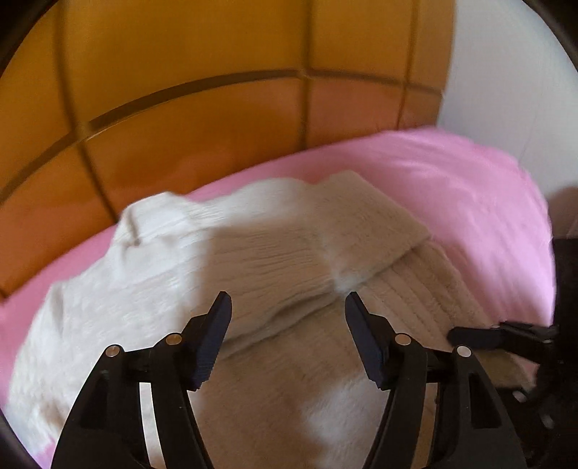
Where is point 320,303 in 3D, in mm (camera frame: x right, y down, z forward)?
(23, 49, 161)

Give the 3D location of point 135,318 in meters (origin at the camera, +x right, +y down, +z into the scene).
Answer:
(-0.125, 0.065, 0.138)

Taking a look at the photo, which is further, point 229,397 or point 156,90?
point 156,90

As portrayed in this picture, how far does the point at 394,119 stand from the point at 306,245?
578 mm

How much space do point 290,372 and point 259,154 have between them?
366 millimetres

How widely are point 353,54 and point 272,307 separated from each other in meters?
0.49

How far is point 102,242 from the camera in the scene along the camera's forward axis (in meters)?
0.23

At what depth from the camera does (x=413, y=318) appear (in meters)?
0.15

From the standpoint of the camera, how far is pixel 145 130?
0.24m

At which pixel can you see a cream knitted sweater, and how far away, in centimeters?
(275,253), 18.7 centimeters

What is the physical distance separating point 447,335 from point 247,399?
0.17 m

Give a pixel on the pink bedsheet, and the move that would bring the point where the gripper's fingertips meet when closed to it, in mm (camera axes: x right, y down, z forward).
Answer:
(470, 188), offset (361, -136, 194)

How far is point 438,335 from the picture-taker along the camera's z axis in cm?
14.2

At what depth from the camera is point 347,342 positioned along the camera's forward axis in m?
0.14

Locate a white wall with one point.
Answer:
(506,72)

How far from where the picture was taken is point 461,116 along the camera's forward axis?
599mm

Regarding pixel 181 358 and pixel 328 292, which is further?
pixel 328 292

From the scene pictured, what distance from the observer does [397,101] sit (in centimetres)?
49.0

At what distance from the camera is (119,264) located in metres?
0.17

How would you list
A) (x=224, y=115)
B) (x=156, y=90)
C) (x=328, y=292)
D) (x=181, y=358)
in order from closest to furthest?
(x=181, y=358), (x=328, y=292), (x=156, y=90), (x=224, y=115)
